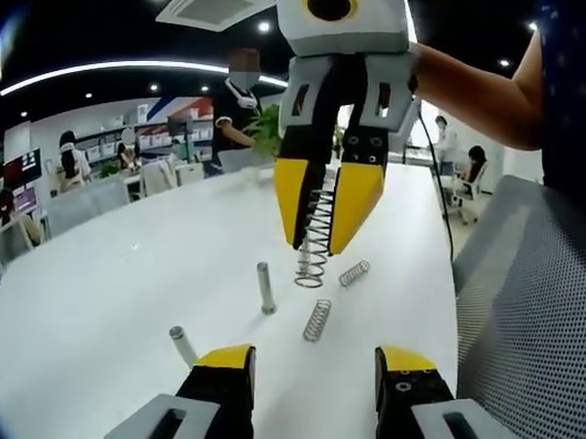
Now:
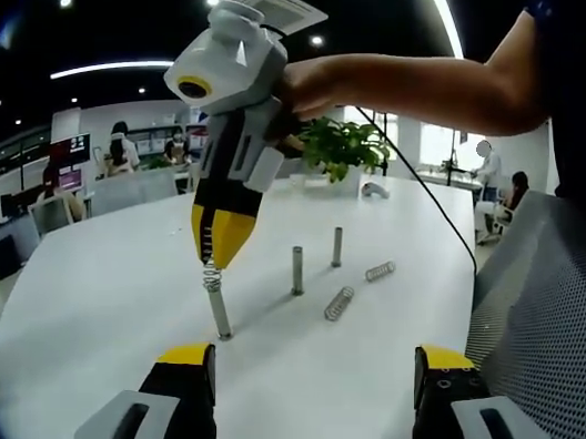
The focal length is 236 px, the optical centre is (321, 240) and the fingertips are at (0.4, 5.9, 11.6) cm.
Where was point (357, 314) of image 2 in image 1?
[338, 329]
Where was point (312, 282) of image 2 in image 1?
[283, 295]
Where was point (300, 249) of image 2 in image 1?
[265, 266]
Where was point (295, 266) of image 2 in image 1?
[262, 283]
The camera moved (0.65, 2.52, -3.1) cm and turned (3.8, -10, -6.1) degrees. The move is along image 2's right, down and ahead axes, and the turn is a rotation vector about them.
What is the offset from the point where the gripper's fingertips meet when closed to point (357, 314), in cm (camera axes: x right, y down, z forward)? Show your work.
Same point in image 1: (338, 329)
Lens distortion: small
Corrected for the turn = (338, 329) rotated by (-3.8, 10, 6.1) degrees = (370, 354)
Disparity in y = 354 − 314 = 40 px
Pixels from centre = 354 − 240 = 114 px
Depth = (focal length × move down − pixels from centre × move ahead) ÷ disparity = (236 × 2.52 − 114 × (-3.1)) ÷ 40 = (594.72 − (-353.4)) ÷ 40 = 948.12 ÷ 40 = 23.7 cm
Right of the camera ≈ 3.7 cm
Down from the camera ≈ 7.8 cm
Offset = (right, down, depth) − fingertips = (3.7, 7.8, 23.7) − (0.4, 5.9, 11.6) = (3.3, 1.9, 12.1) cm
Would closing now pinch that exact spot? no
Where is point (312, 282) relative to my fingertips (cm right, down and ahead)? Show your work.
Same point in image 1: (283, 295)
Lens distortion: small
Corrected for the turn = (283, 295) rotated by (-3.8, 10, 6.1) degrees = (318, 309)
Disparity in y = 309 − 282 = 27 px
Pixels from centre = 309 − 240 = 69 px
Depth = (focal length × move down − pixels from centre × move ahead) ÷ disparity = (236 × 2.52 − 69 × (-3.1)) ÷ 27 = (594.72 − (-213.9)) ÷ 27 = 808.62 ÷ 27 = 29.9 cm
Right of the camera = (x − centre x) × depth ÷ focal length = (312 − 321) × 29.9 ÷ 236 = -1.1 cm
Down from the camera = (y − centre y) × depth ÷ focal length = (282 − 240) × 29.9 ÷ 236 = 5.3 cm
Offset = (right, down, depth) − fingertips = (-1.1, 5.3, 29.9) − (0.4, 5.9, 11.6) = (-1.5, -0.6, 18.3) cm
Would closing now pinch that exact spot? no
